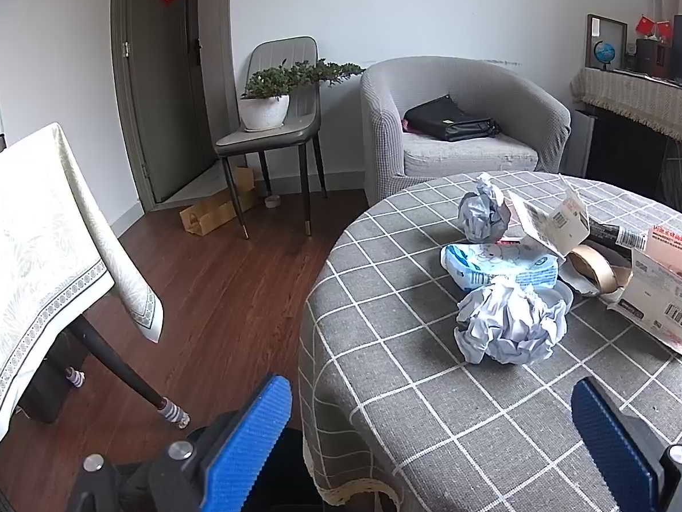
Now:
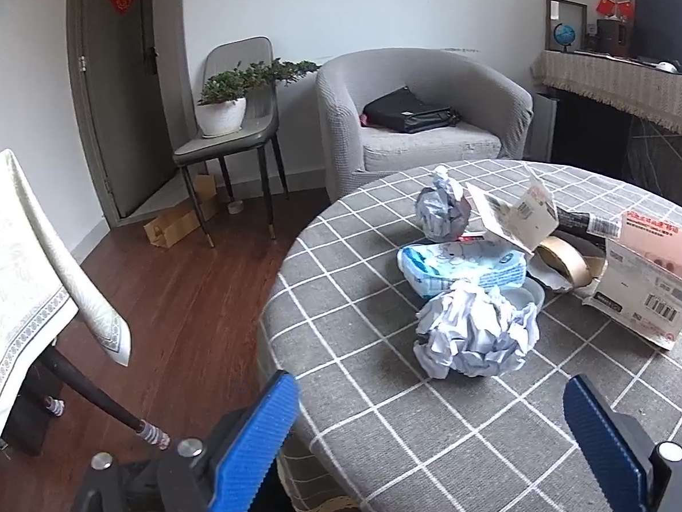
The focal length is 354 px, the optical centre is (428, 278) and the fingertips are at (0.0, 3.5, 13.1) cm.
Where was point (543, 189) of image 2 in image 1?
[579, 201]
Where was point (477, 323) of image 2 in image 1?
[513, 314]
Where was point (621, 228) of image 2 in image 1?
[647, 241]
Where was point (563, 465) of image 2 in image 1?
[581, 449]
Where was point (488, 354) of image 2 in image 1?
[521, 343]
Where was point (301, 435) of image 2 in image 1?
[342, 406]
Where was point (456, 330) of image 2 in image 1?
[493, 318]
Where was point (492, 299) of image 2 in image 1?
[527, 294]
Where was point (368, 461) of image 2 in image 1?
[405, 430]
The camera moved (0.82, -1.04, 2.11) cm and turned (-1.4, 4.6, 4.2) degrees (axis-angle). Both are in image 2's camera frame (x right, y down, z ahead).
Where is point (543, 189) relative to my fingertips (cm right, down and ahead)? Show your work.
Same point in image 1: (579, 201)
Lens distortion: too large to triangulate
Depth ≈ 25.1 cm
Right of the camera ≈ 8.7 cm
Down from the camera ≈ -6.7 cm
Offset = (right, down, depth) - fingertips = (8.7, -6.7, 25.1) - (0.0, 3.5, 13.1) = (8.7, -10.2, 12.0) cm
Would the fingertips close on that exact spot? no
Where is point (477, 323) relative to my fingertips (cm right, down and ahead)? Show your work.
Same point in image 1: (513, 314)
Lens distortion: small
With the camera's turn undone = (513, 314) rotated by (1.4, -4.6, -4.2) degrees = (485, 300)
Disparity in y = 300 - 323 = -23 px
Pixels from centre = 300 - 278 = 22 px
Depth = (focal length × move down - pixels from centre × move ahead) / disparity = (354 × (-1.04) - 22 × 2.11) / (-23) = (-368.16 - 46.42) / (-23) = -414.58 / (-23) = 18.0 cm
Right of the camera = (x - centre x) × depth / focal length = (477 - 428) × 18.0 / 354 = 2.5 cm
Down from the camera = (y - centre y) × depth / focal length = (323 - 278) × 18.0 / 354 = 2.3 cm
Offset = (right, down, depth) - fingertips = (2.5, 2.3, 18.0) - (0.0, 3.5, 13.1) = (2.5, -1.2, 4.9) cm
Would the fingertips close on that exact spot? no
